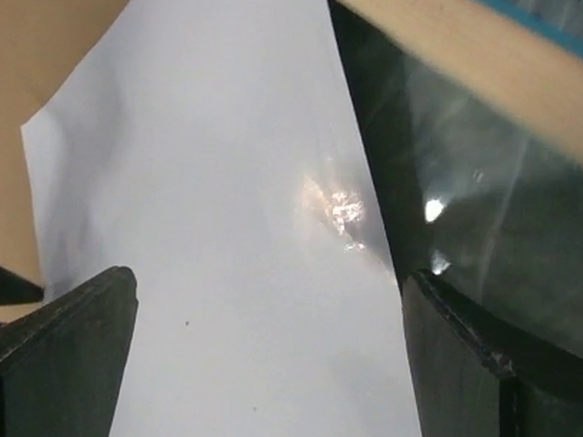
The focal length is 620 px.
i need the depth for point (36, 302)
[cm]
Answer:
40.1 centimeters.
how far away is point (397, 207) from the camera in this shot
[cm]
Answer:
16.6 centimeters.
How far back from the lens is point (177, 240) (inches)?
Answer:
9.8 inches.
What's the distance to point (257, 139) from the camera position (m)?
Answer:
0.204 meters.
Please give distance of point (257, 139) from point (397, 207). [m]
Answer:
0.060 meters.
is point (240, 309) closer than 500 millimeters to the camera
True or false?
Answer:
True.
